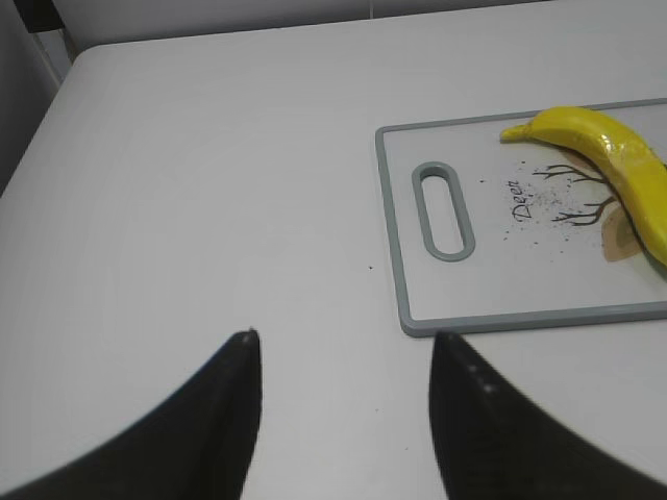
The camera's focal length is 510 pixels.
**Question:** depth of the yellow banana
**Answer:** 41.4 centimeters, roughly.

